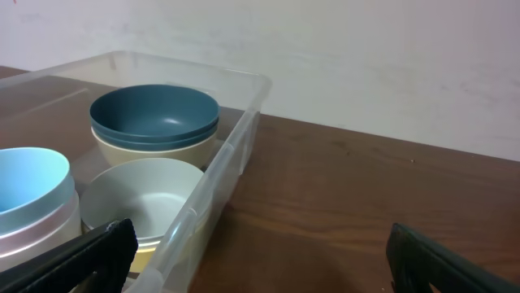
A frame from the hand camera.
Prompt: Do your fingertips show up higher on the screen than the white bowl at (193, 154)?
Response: No.

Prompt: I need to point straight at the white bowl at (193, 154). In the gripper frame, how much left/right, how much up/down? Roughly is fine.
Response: 81 millimeters left, then 74 millimeters down.

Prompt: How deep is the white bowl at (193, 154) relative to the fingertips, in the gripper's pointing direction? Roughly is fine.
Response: 220 millimeters.

